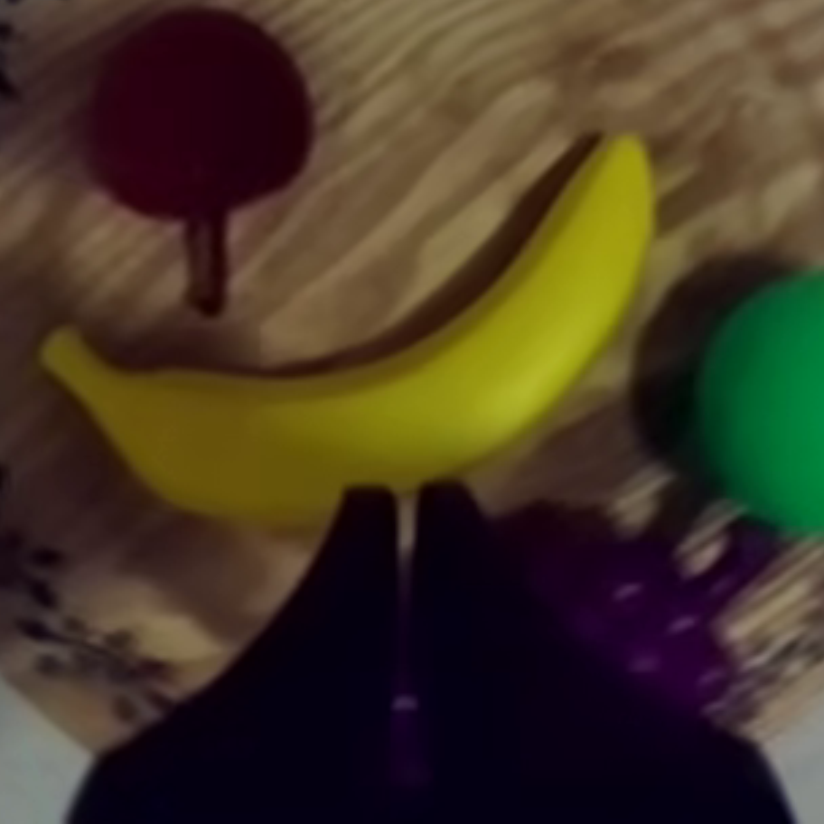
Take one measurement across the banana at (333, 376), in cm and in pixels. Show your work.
Actual size ≈ 13.6 cm
Edge pixels: (118, 452), (643, 269)
Size in the image = √((643 − 118)² + (452 − 269)²) = 556 px
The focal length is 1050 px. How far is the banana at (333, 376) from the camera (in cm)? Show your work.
Depth = focal length × actual size / size in the image = 1050 × 13.6 / 556 = 25.7 cm
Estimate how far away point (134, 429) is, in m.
0.249
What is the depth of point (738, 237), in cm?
29.0
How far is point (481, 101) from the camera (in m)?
0.274
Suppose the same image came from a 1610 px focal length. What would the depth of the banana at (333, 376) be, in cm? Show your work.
Depth = focal length × actual size / size in the image = 1610 × 13.6 / 556 = 39.4 cm
